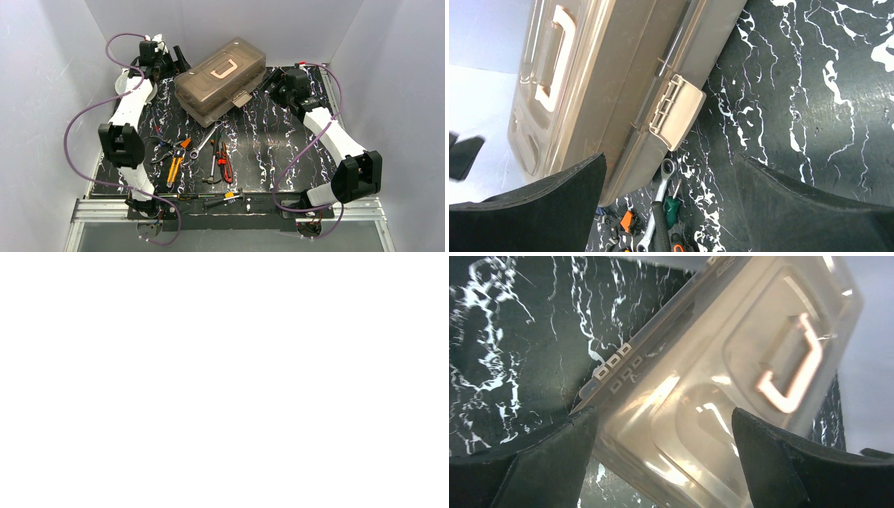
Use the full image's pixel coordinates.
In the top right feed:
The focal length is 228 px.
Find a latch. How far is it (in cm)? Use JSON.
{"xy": [675, 111], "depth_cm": 30.0}
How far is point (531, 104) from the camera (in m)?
0.316
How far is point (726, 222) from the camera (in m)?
0.358
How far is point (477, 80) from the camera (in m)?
0.691
